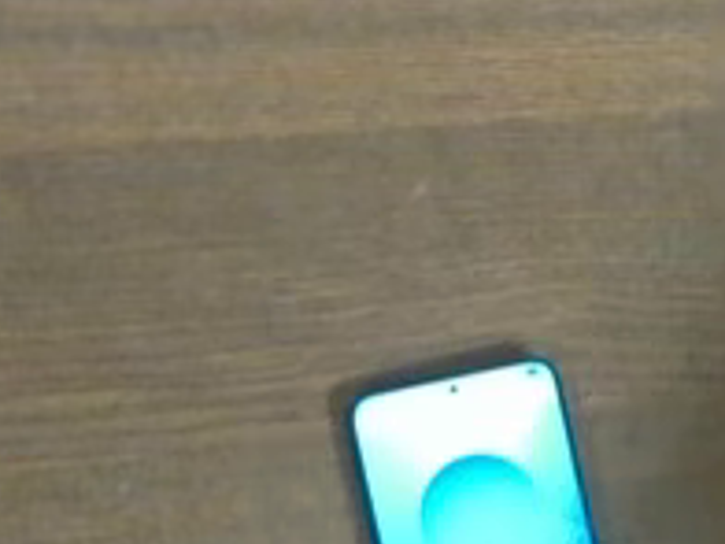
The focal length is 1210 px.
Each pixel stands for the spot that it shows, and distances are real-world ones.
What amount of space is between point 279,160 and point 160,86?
1.84 inches

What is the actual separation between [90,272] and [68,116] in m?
0.05

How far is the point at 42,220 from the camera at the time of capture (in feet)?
1.36

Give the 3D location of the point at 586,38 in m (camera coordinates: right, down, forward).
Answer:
(0.085, -0.086, 0.456)

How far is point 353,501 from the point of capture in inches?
16.08

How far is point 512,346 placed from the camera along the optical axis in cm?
42.8

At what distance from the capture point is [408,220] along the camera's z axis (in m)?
0.43

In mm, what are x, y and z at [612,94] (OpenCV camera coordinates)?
(94, -66, 453)

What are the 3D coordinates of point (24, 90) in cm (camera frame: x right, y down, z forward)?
(-11.2, -5.9, 42.4)

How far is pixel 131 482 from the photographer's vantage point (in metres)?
0.40

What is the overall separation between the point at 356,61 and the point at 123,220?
10.0cm

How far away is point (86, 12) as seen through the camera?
43.2 cm

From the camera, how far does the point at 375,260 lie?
1.402ft

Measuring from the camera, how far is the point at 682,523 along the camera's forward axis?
16.62 inches

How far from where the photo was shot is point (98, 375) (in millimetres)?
407
